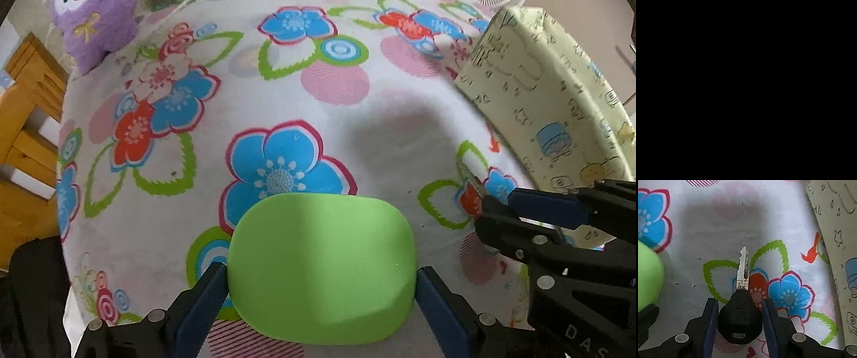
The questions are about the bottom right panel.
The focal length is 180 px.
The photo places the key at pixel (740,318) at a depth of 0.118 m.
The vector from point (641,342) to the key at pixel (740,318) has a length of 0.071 m.
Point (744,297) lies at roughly 0.126 m from the camera.
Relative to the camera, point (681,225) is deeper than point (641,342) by 0.064 m.
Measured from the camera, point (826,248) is 0.159 m away.
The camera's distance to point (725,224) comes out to 0.163 m.
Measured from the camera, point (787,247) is 0.159 m away.
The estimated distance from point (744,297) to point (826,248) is 0.092 m.
